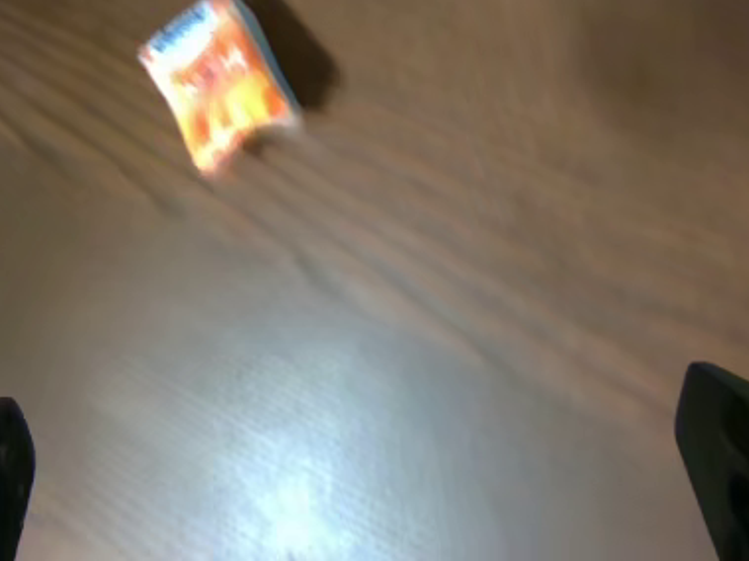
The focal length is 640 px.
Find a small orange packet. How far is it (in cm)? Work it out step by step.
Pixel: (206, 58)
Endpoints: (170, 105), (270, 53)
Span in pixels = sqrt((270 - 170)^2 + (105 - 53)^2) = 113 px
Real span: about 5.1 cm
Depth = focal length * real span / span in pixels = 640 * 5.1 / 113 = 28.9 cm
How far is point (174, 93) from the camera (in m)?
0.289
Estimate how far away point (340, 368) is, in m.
0.301
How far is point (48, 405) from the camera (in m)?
0.346
